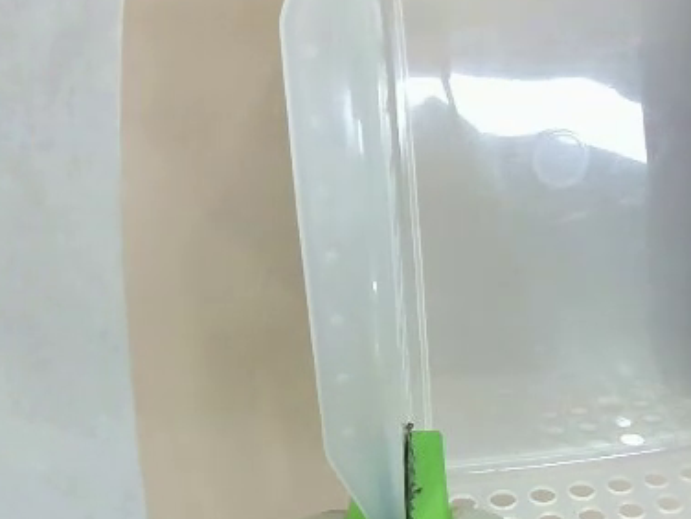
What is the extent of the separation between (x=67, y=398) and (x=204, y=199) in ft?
3.779

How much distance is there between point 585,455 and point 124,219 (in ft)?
0.567

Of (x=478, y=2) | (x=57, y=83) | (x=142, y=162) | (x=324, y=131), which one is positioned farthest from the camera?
(x=57, y=83)

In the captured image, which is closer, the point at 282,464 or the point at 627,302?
the point at 627,302

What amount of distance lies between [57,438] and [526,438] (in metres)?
1.266

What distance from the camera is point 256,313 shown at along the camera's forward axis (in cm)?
22.3

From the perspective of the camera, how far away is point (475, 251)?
18.6cm

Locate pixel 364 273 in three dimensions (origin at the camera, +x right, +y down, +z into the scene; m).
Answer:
(0.003, 0.002, 0.095)

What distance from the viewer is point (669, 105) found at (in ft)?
0.549

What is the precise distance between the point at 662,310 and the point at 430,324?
0.070m

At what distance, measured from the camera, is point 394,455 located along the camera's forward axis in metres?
0.108

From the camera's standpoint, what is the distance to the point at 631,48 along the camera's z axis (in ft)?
0.540

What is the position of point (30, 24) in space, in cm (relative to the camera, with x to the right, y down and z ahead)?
(-56.8, -42.0, 105.6)

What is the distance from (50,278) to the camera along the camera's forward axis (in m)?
1.158

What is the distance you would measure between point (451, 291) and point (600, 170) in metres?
0.055

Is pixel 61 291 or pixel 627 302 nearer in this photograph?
pixel 627 302

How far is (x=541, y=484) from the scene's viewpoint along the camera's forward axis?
0.190m

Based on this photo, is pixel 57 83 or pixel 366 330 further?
pixel 57 83

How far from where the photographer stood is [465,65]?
0.562ft

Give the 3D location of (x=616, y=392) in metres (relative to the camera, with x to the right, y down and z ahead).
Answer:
(0.083, 0.041, 0.191)

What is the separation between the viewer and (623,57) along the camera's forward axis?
0.166m

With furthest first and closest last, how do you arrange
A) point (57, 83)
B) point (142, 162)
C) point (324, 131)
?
1. point (57, 83)
2. point (142, 162)
3. point (324, 131)

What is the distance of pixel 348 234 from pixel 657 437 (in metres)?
0.151
